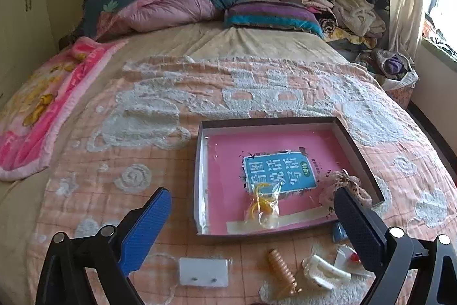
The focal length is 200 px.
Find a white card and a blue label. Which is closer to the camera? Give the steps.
White card: at (203, 271), depth ≈ 21.1 cm
Blue label: at (280, 172), depth ≈ 34.8 cm
Comparison: 21.1 < 34.8
Closer: white card
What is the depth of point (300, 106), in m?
0.516
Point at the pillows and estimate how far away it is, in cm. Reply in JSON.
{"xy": [271, 16], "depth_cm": 101.2}
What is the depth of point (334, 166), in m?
0.367
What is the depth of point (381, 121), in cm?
49.7
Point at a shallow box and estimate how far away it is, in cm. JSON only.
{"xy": [316, 147], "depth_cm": 40.4}
